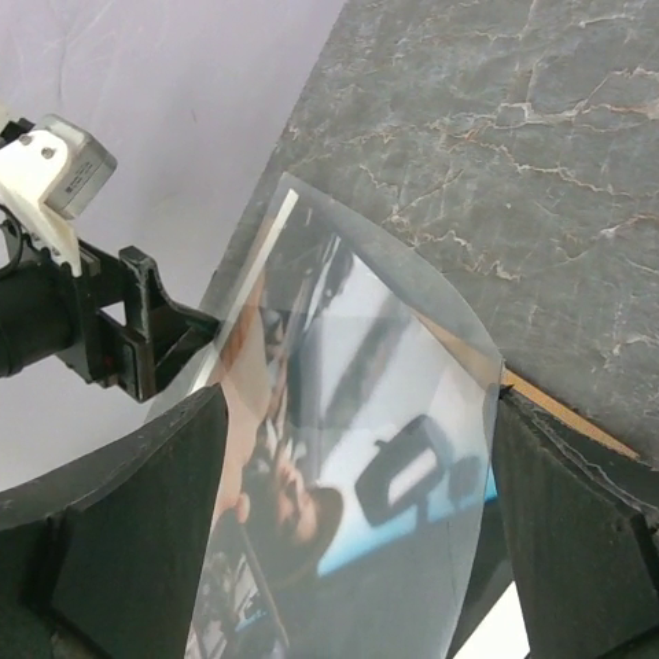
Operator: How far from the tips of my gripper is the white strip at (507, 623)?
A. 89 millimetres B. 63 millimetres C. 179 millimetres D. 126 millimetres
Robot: A
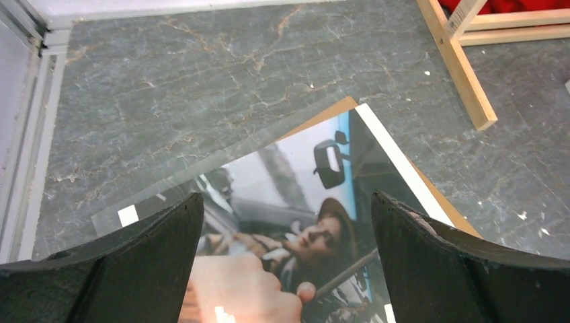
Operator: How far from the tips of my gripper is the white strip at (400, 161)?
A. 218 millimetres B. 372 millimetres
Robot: A
